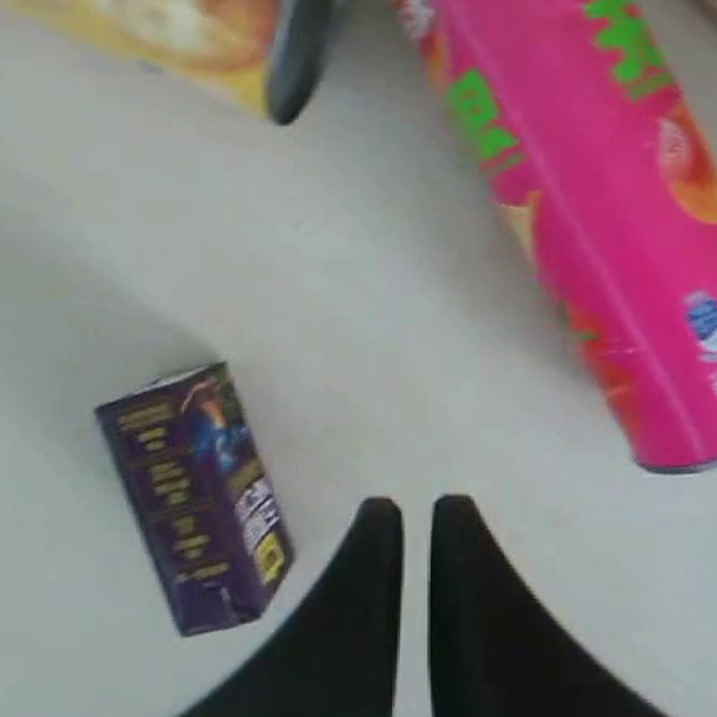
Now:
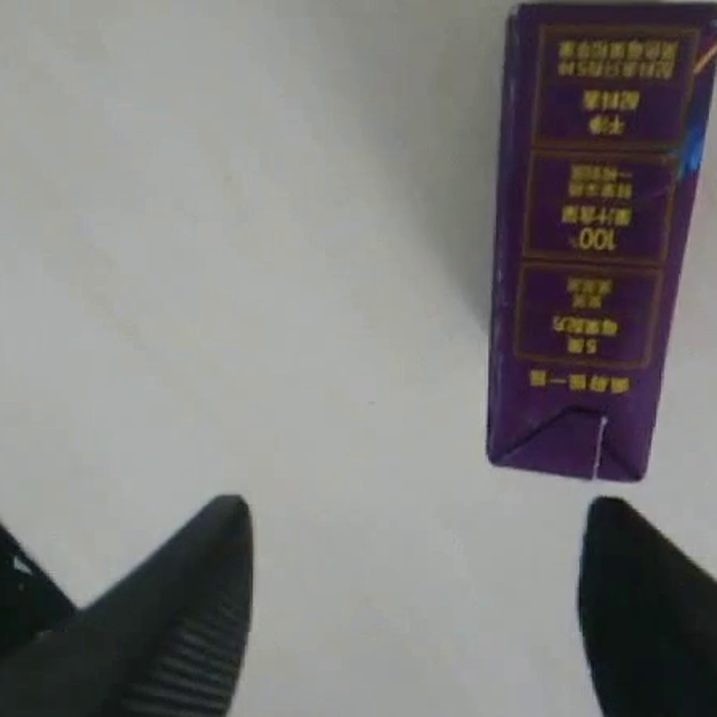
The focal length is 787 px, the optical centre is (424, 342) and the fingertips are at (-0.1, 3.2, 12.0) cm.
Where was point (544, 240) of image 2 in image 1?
[153, 507]
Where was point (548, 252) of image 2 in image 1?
[157, 512]
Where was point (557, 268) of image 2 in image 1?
[164, 518]
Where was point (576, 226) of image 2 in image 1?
[165, 494]
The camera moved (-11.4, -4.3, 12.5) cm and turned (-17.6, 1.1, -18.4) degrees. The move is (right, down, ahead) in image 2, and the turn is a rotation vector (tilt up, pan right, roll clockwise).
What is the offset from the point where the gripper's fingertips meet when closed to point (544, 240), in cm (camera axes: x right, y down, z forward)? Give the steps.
Match in image 1: (153, 507)
Lens distortion: small
Without the rotation = (153, 507) rotated by (17.6, -1.1, 18.4) degrees = (136, 170)
Disparity in x = 136 - 544 = -408 px
Pixels from centre = 136 - 424 = -288 px
Depth = (focal length * move right - pixels from centre * move ahead) / disparity = (787 * (-11.4) - (-288) * 12.5) / (-408) = (-8971.8 - (-3600)) / (-408) = -5371.8 / (-408) = 13.2 cm
Right of the camera = (x - centre x) * depth / focal length = (544 - 424) * 13.2 / 787 = 2.0 cm
Down from the camera = (y - centre y) * depth / focal length = (240 - 342) * 13.2 / 787 = -1.7 cm
Offset = (right, down, depth) - fingertips = (2.0, -1.7, 13.2) - (-0.1, 3.2, 12.0) = (2.1, -4.9, 1.2) cm
Is that point where the fingertips would close? no
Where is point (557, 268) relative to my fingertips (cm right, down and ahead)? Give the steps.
Match in image 1: (164, 518)
Lens distortion: small
Without the rotation = (164, 518) rotated by (17.6, -1.1, 18.4) degrees = (145, 184)
Disparity in x = 145 - 557 = -412 px
Pixels from centre = 145 - 424 = -279 px
Depth = (focal length * move right - pixels from centre * move ahead) / disparity = (787 * (-11.4) - (-279) * 12.5) / (-412) = (-8971.8 - (-3487.5)) / (-412) = -5484.3 / (-412) = 13.3 cm
Right of the camera = (x - centre x) * depth / focal length = (557 - 424) * 13.3 / 787 = 2.2 cm
Down from the camera = (y - centre y) * depth / focal length = (268 - 342) * 13.3 / 787 = -1.3 cm
Offset = (right, down, depth) - fingertips = (2.2, -1.3, 13.3) - (-0.1, 3.2, 12.0) = (2.3, -4.5, 1.3) cm
Is that point where the fingertips would close? no
